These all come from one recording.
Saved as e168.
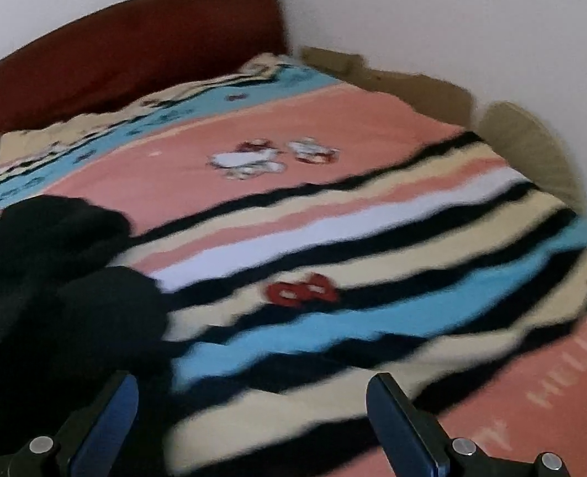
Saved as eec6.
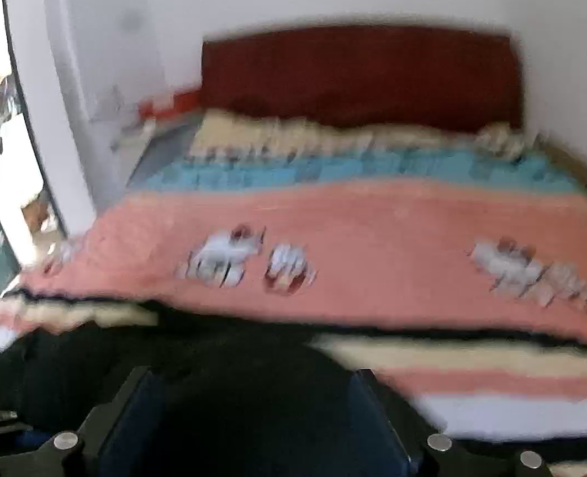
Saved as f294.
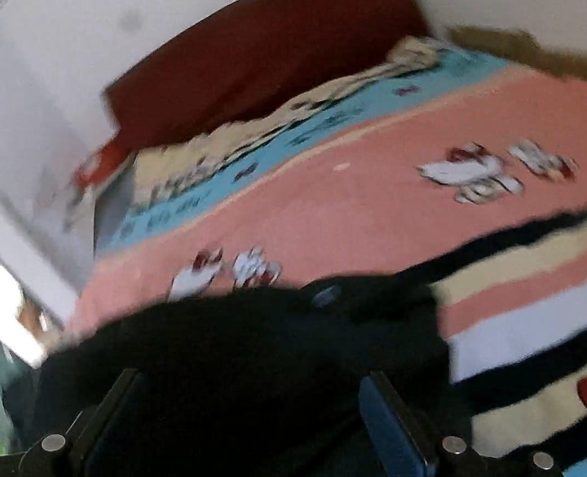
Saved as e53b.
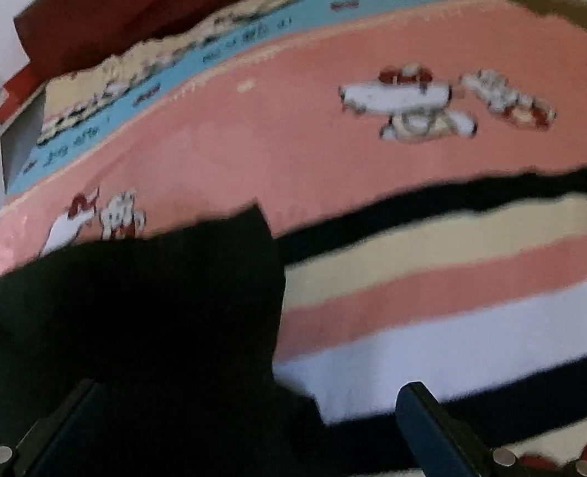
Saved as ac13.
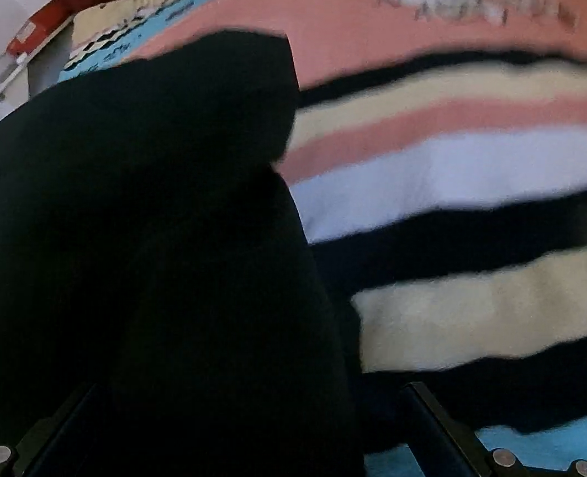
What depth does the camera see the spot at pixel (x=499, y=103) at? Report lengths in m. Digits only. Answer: 0.201
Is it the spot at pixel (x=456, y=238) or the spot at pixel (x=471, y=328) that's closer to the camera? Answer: spot at pixel (x=471, y=328)
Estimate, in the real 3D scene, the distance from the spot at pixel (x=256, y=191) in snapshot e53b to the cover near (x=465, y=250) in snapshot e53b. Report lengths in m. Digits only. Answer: 0.225
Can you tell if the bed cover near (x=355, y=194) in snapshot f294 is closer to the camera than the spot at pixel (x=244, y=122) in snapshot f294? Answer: yes
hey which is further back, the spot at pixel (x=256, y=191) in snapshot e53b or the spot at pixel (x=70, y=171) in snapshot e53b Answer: spot at pixel (x=70, y=171) in snapshot e53b
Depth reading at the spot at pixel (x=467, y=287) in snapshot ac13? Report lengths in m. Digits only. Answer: 0.147
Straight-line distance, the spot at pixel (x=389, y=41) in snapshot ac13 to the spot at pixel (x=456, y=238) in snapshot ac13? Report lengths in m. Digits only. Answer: 0.234
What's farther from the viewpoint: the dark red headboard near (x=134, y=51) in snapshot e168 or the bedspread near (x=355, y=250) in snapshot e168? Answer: dark red headboard
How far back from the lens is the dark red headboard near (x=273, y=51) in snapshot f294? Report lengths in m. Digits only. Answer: 1.297
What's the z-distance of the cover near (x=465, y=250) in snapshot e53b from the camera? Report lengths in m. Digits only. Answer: 0.245
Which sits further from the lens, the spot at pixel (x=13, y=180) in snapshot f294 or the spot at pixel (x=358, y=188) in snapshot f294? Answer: spot at pixel (x=13, y=180) in snapshot f294
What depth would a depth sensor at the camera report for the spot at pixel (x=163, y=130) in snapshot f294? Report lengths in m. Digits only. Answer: 1.449
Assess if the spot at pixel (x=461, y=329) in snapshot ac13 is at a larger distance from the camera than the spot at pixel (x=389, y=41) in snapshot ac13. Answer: no
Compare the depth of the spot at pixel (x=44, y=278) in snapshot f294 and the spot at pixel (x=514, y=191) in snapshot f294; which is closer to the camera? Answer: spot at pixel (x=514, y=191) in snapshot f294
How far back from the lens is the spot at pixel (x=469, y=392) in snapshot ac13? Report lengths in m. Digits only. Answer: 0.117
